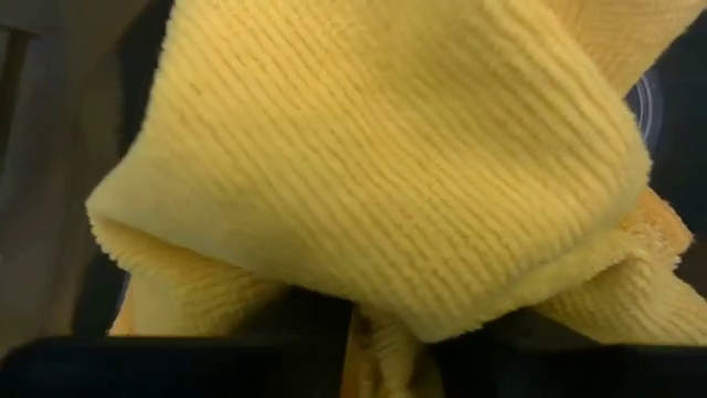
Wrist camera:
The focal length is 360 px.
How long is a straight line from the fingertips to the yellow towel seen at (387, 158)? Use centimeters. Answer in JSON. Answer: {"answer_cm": 5.3}
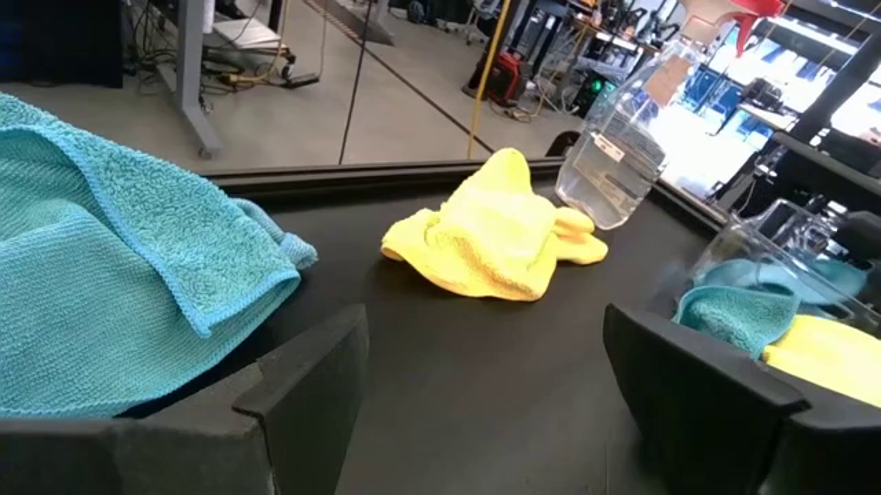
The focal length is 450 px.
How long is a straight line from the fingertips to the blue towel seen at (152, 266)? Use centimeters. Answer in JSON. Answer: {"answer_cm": 17.2}
